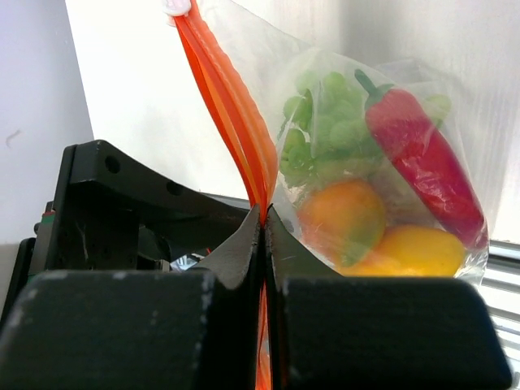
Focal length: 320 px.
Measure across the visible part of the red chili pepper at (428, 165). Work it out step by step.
True size: about 19.2 cm
Edges: (359, 70), (485, 244)
Apparent size = sqrt((485 - 359)^2 + (244 - 70)^2) = 215 px
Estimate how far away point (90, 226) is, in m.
0.137
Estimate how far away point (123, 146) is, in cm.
56.4
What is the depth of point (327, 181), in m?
0.262
